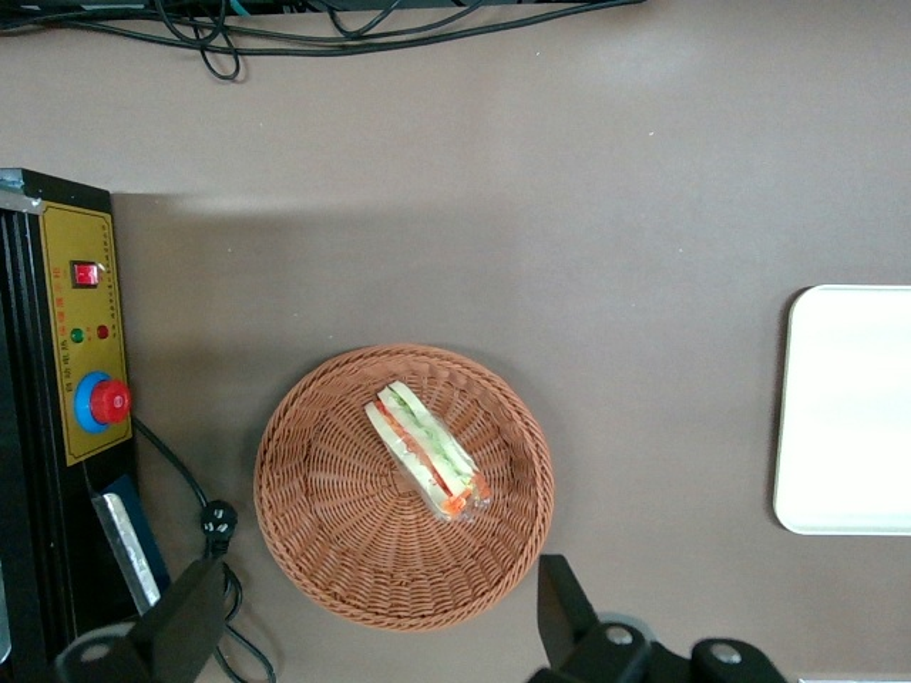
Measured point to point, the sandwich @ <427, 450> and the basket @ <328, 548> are 187 millimetres apart.
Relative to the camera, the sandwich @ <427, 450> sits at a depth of 490 millimetres.
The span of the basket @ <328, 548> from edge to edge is 293 millimetres.
